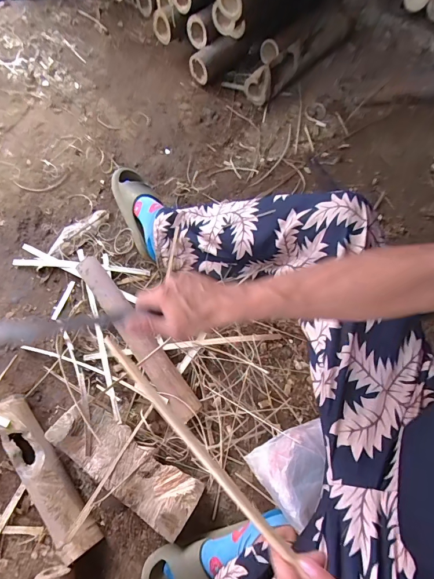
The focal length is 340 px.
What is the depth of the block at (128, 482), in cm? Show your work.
Opposite edges: (61, 414), (189, 519)
Physical size: about 30.8 cm
Apparent size = sqrt((189 - 61)^2 + (519 - 414)^2) = 166 px
Depth = focal length * physical size / apparent size = 340 * 30.8 / 166 = 63.1 cm
